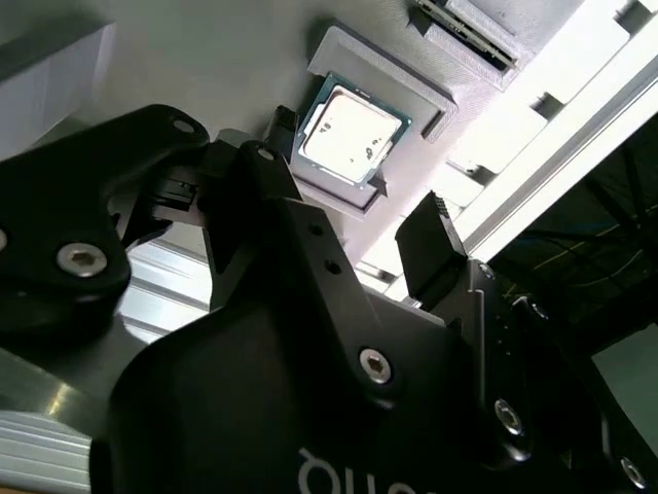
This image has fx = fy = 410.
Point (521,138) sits 7.2 in from the camera.
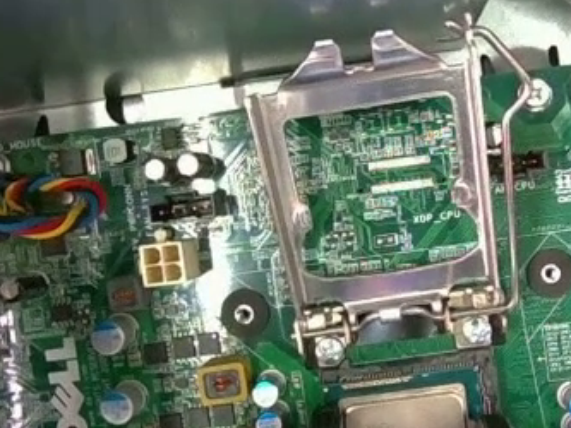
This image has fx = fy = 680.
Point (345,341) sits 6.5 in from the camera.
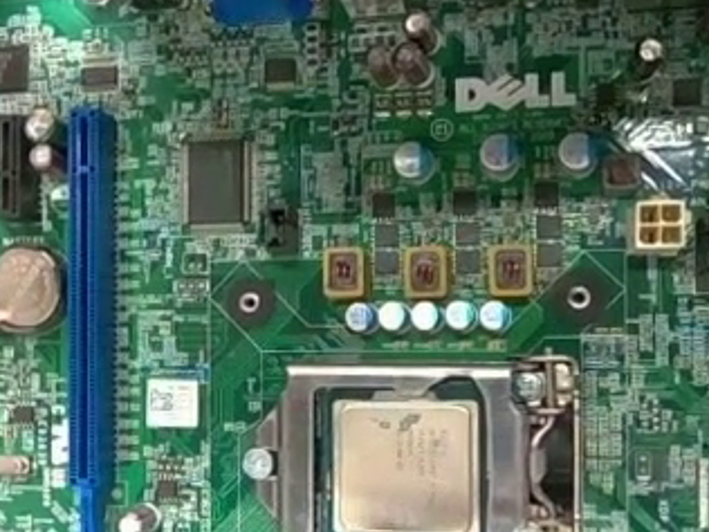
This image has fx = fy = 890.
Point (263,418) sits 8.3 in from the camera.
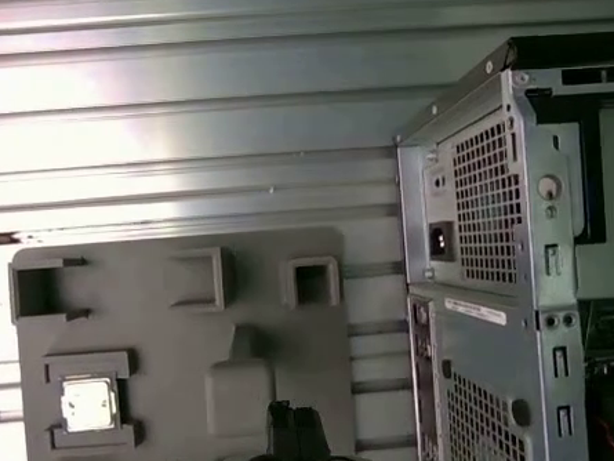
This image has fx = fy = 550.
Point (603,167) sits 8.9 in from the camera.
